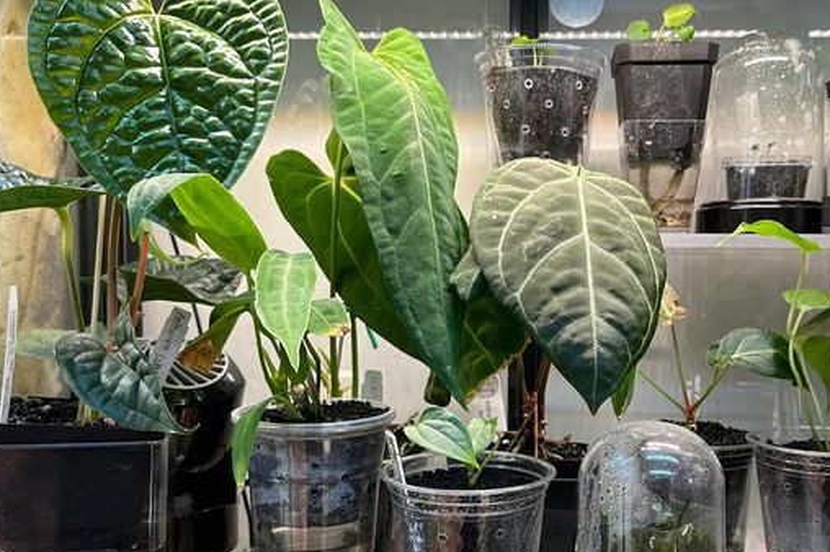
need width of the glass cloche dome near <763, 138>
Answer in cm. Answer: 9.0 centimetres
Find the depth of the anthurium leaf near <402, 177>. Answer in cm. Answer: 51.0 centimetres
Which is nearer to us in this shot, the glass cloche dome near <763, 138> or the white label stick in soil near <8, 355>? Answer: the white label stick in soil
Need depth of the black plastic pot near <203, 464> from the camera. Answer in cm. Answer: 66.4 centimetres
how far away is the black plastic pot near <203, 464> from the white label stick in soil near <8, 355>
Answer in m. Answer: 0.147 metres
